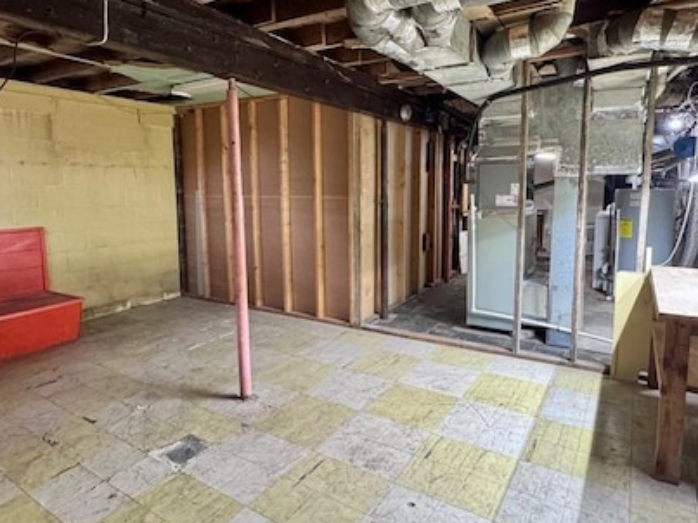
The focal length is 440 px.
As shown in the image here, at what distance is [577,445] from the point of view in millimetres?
2382

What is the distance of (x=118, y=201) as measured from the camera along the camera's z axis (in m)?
4.98

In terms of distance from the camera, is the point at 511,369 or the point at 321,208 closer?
the point at 511,369

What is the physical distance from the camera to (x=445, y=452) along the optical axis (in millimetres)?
2352

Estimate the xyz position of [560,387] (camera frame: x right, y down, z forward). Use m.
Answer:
(1.48, 0.86, 3.05)

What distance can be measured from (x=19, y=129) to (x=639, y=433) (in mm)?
5454

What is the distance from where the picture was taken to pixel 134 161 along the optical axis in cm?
506

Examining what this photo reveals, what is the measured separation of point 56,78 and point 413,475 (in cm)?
439

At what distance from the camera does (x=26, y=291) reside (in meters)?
4.20

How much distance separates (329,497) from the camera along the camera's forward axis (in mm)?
2043

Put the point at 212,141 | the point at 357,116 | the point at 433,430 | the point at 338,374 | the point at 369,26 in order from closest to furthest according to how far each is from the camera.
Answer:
the point at 369,26 < the point at 433,430 < the point at 338,374 < the point at 357,116 < the point at 212,141

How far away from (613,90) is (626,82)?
0.38 feet

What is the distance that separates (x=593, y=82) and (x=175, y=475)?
12.1 ft

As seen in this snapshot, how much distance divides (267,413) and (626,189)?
15.5ft

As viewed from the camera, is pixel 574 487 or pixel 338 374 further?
pixel 338 374

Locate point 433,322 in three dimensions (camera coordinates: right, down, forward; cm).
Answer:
(89, 62, 454)

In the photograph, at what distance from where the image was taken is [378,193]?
4539 millimetres

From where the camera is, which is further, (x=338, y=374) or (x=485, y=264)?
(x=485, y=264)

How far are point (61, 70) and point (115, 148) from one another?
51.6 inches

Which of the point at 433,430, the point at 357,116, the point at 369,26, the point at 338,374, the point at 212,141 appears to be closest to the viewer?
the point at 369,26

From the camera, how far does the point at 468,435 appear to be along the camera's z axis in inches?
98.3

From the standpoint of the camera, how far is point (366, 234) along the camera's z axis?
4.46 metres

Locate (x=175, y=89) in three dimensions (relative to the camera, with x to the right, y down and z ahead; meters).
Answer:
(-1.73, -1.74, 4.30)
